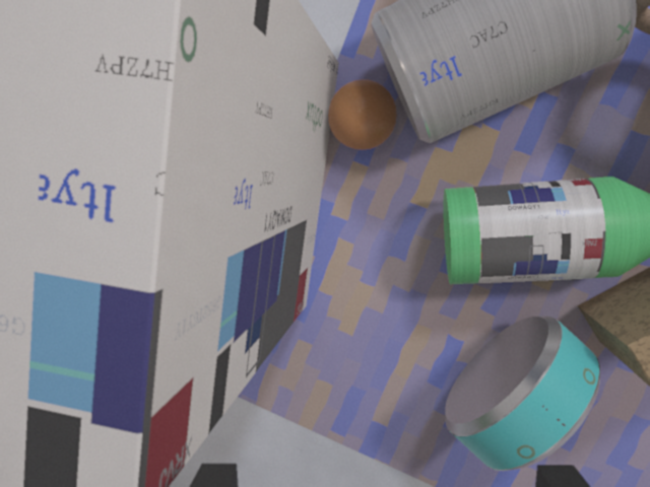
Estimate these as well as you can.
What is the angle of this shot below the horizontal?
Approximately 78 deg
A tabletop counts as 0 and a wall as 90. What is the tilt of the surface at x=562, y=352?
Approximately 52 deg
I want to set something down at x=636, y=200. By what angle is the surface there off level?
Approximately 48 deg
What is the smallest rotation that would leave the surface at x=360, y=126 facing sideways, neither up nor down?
Approximately 66 deg
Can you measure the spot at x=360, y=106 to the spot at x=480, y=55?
Approximately 70 mm
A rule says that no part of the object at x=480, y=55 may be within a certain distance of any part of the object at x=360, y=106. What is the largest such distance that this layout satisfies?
Approximately 4 mm
